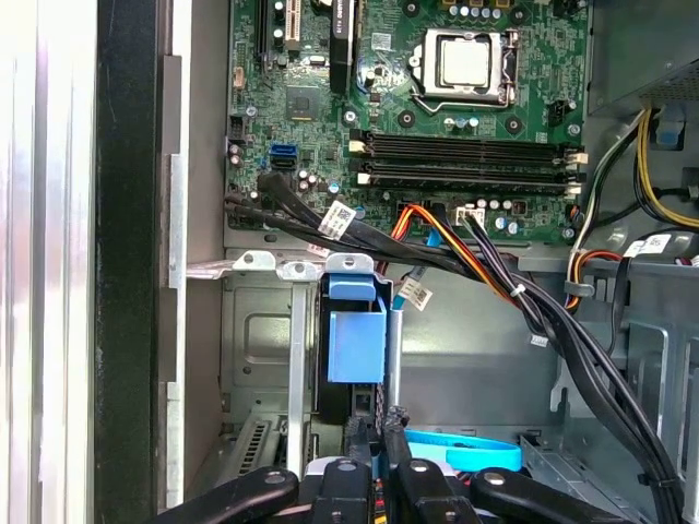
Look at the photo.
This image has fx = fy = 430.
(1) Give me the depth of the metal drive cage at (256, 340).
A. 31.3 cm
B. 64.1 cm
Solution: A. 31.3 cm
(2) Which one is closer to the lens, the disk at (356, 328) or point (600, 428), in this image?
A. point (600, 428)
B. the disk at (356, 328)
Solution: B. the disk at (356, 328)
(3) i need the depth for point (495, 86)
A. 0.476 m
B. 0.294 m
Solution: B. 0.294 m
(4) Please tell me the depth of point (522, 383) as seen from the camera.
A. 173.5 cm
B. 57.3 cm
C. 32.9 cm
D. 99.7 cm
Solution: C. 32.9 cm
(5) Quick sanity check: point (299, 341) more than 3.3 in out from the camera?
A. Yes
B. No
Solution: A. Yes
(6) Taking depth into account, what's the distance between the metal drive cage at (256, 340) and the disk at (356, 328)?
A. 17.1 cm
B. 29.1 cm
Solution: A. 17.1 cm
